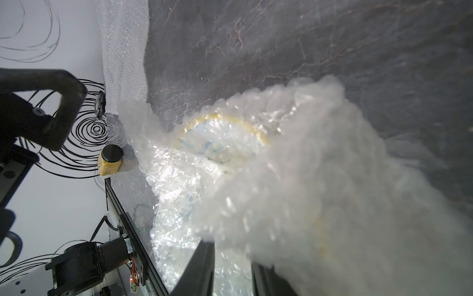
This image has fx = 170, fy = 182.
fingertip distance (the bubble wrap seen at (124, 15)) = 39.6 cm.
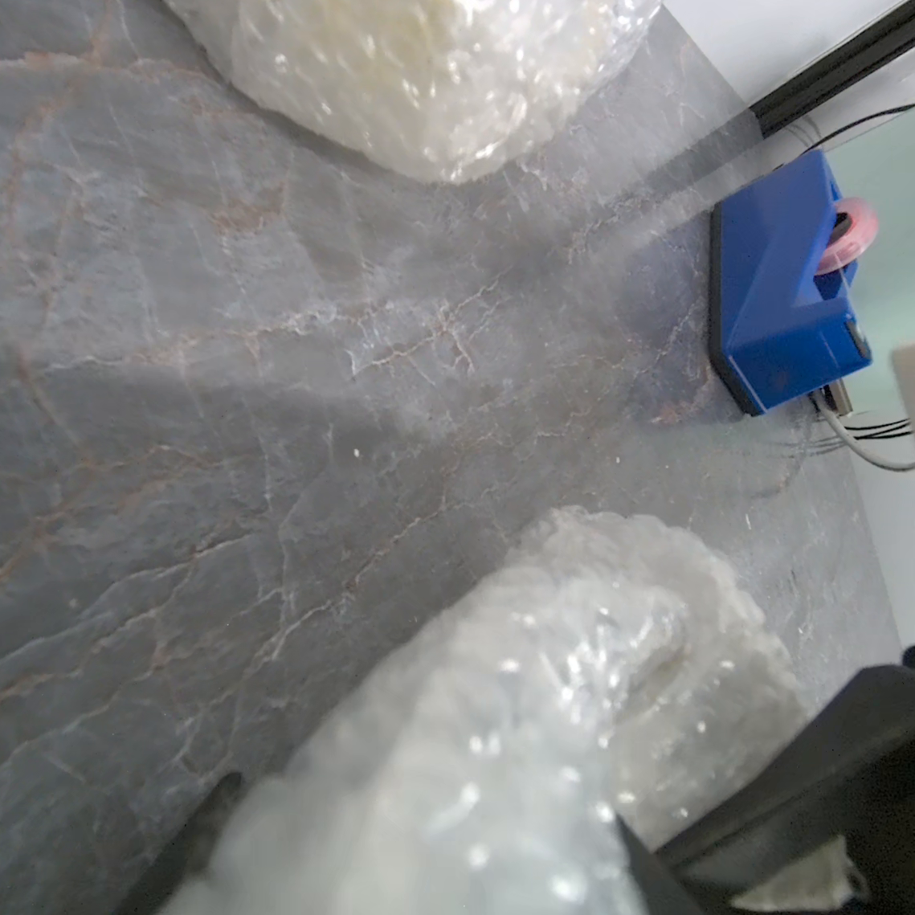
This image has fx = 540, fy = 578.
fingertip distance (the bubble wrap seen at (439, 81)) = 11.7 cm.
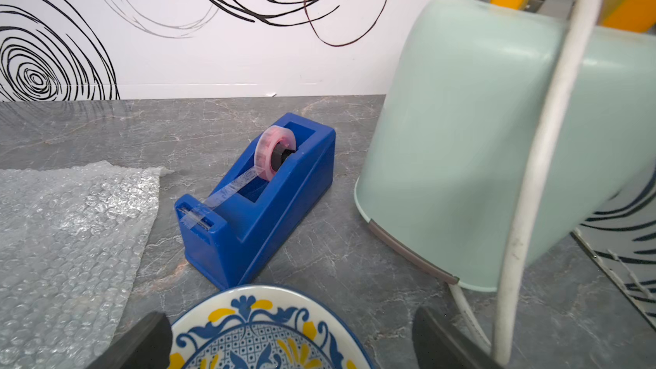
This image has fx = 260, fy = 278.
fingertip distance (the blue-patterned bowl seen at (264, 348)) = 6.9 cm.
